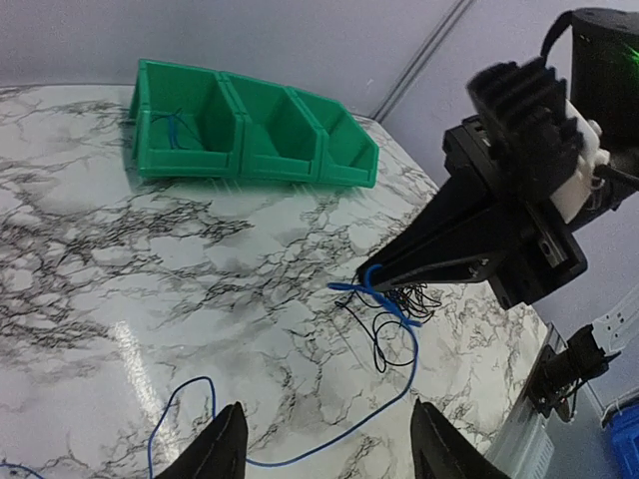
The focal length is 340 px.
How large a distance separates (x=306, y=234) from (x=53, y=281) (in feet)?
0.961

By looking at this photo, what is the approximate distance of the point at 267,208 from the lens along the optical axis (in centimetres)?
41.7

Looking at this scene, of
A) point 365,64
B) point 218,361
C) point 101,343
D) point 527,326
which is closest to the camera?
point 101,343

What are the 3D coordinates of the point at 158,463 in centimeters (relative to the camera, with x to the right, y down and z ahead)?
(-11.8, 15.3, 18.3)

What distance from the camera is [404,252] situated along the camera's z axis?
0.162 m

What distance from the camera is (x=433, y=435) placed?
7.2cm

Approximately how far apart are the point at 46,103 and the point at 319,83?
56.9 cm

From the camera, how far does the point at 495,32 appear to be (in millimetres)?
654

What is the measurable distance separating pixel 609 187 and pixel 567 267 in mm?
68

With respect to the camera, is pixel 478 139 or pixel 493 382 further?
pixel 493 382

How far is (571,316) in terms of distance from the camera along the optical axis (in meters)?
0.640

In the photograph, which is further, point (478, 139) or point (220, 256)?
point (220, 256)

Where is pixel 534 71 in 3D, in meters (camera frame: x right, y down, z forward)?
(0.058, -0.049, 0.073)

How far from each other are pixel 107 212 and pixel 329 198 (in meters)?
0.314

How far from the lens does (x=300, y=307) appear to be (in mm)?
343

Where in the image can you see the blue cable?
(403,391)

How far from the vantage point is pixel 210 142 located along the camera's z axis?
1.389 ft

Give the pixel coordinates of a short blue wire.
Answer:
(172,132)

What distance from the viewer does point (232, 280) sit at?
322 millimetres
